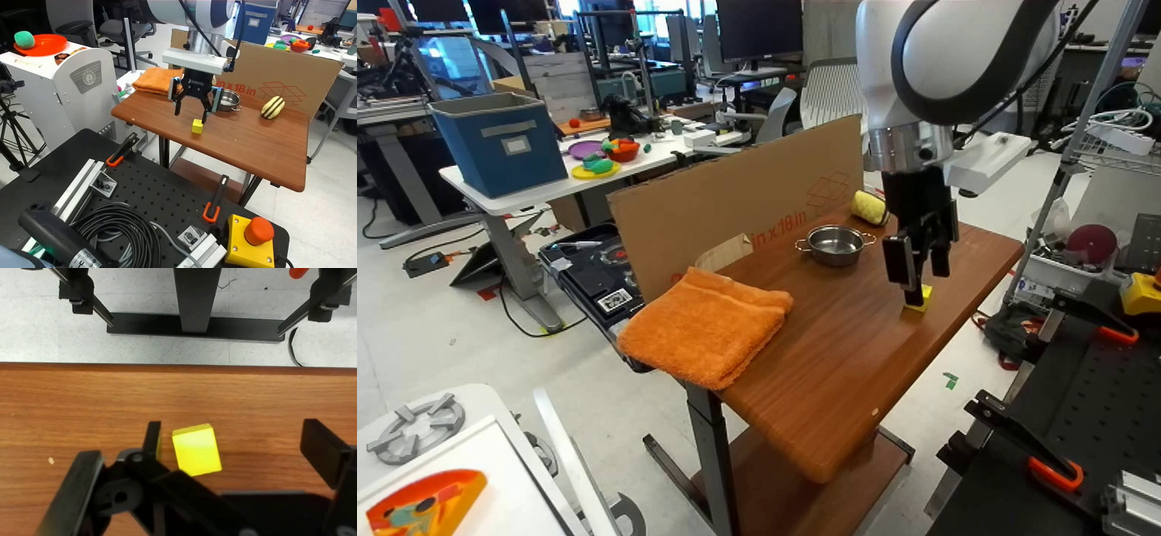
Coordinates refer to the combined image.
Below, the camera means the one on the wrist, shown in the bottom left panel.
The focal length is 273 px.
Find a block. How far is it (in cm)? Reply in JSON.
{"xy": [197, 452], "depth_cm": 20.6}
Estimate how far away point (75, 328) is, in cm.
98.5
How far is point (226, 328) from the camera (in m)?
0.93
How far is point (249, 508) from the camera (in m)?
0.09
